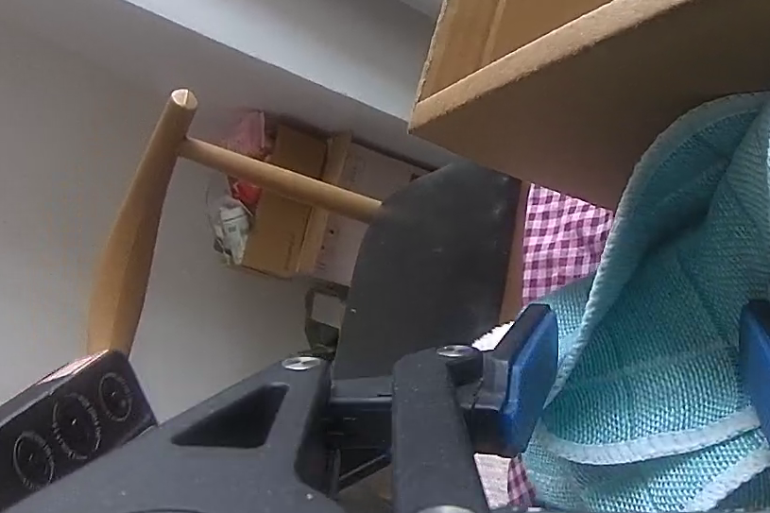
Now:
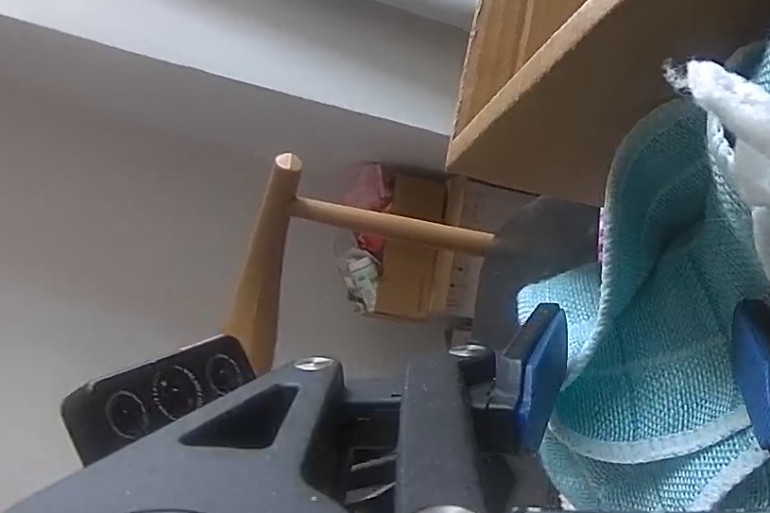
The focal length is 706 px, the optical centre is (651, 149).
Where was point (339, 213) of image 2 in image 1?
[231, 160]
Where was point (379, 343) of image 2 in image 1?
[240, 297]
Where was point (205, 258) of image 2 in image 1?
[76, 188]
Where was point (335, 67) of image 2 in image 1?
[237, 7]
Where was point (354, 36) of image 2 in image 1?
out of view
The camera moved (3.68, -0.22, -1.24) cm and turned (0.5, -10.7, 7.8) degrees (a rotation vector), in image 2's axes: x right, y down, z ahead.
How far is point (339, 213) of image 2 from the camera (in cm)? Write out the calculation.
In image 1: (231, 160)
Lens distortion: too large to triangulate
Depth ≈ 75.6 cm
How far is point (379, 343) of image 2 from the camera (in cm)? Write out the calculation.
In image 1: (240, 297)
Lens distortion: too large to triangulate
Depth ≈ 156.4 cm
